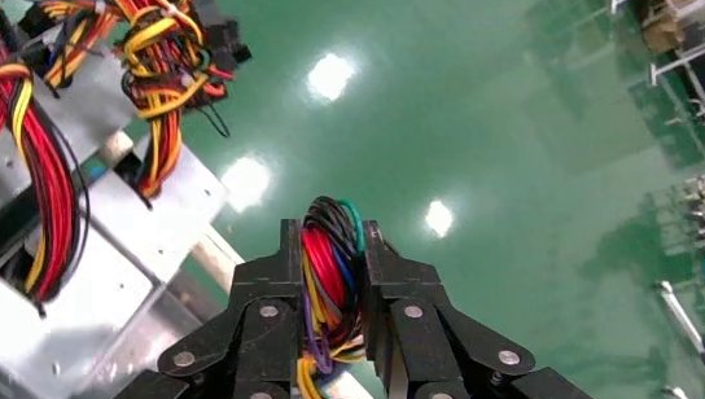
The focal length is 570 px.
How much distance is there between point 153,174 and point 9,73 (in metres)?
0.08

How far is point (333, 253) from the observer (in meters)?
0.15

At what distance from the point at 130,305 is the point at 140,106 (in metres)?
0.11

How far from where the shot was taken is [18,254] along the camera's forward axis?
24.7cm

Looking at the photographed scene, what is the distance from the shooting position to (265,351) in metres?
0.10

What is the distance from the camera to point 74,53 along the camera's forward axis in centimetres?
29.6

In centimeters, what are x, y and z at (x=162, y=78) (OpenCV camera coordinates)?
(-10.0, -6.4, 29.2)

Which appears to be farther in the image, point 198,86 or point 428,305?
point 198,86

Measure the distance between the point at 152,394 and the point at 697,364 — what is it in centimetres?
369.8

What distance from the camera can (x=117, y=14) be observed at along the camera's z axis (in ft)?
0.98

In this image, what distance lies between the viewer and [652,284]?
315.7cm

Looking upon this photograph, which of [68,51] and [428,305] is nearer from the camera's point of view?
[428,305]

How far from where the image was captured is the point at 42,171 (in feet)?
0.79

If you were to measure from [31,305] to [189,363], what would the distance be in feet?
0.59

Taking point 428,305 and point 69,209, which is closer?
point 428,305

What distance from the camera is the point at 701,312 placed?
340.1 cm

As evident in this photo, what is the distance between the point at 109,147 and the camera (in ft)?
1.05

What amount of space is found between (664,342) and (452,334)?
11.066ft

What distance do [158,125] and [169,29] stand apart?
1.92 inches

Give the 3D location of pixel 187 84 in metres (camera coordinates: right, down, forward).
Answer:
(-0.091, -0.063, 0.307)

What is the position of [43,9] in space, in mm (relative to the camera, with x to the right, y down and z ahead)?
(-177, -109, 312)
